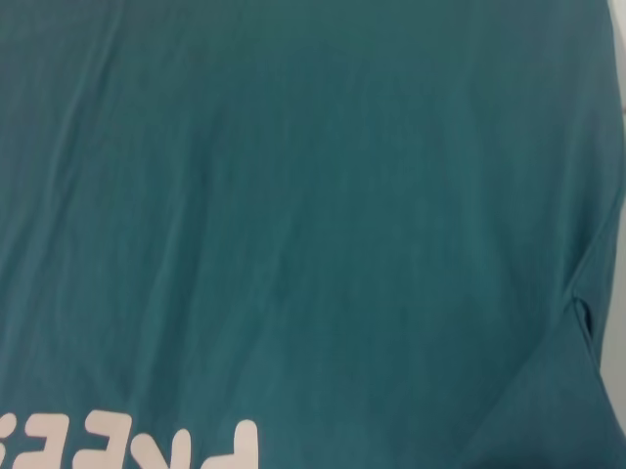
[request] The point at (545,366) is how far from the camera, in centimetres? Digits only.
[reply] 24.9
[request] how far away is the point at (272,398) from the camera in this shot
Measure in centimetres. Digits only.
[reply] 29.0
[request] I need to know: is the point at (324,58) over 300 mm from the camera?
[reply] Yes.
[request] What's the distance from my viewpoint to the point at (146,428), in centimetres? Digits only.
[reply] 30.7
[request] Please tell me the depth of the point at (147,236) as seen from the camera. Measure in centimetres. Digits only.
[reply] 36.6
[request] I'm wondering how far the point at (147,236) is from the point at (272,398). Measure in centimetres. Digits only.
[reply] 13.7
